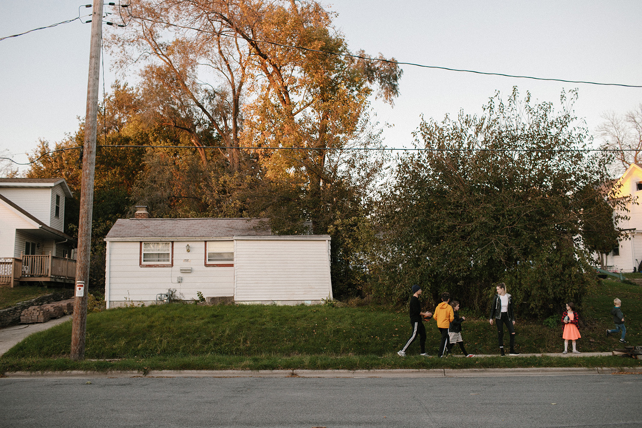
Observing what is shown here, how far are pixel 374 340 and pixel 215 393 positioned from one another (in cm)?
586

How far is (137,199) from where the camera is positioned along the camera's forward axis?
108 feet

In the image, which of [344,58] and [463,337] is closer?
[463,337]

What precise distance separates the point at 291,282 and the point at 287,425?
13.6 m

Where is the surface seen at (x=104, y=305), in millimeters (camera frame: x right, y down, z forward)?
(-8719, 3693, 19531)

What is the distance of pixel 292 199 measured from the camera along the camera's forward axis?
2397 cm

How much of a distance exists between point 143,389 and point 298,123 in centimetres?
1895

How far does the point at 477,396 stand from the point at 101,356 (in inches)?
363

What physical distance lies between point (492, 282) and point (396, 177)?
4721 millimetres

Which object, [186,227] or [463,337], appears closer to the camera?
[463,337]

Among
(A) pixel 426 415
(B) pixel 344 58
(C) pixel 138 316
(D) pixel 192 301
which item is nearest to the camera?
(A) pixel 426 415

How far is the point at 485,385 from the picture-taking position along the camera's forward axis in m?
8.87

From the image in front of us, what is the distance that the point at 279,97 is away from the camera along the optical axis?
90.3 ft

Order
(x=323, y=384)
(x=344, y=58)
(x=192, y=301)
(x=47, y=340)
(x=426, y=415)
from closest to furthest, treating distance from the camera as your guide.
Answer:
(x=426, y=415) → (x=323, y=384) → (x=47, y=340) → (x=192, y=301) → (x=344, y=58)

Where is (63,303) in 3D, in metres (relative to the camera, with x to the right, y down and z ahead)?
(-10.97, 3.81, 20.72)

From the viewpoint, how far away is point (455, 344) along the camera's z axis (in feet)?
40.6

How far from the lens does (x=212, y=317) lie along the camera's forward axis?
15.8 metres

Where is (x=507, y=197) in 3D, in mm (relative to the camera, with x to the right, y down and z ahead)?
(5512, -486, 14328)

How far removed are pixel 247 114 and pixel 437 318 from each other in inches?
777

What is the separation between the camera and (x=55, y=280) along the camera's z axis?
24719 mm

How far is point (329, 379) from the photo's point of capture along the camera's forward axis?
32.1 feet

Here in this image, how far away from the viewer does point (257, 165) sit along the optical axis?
32.5 metres

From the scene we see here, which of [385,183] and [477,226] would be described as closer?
[477,226]
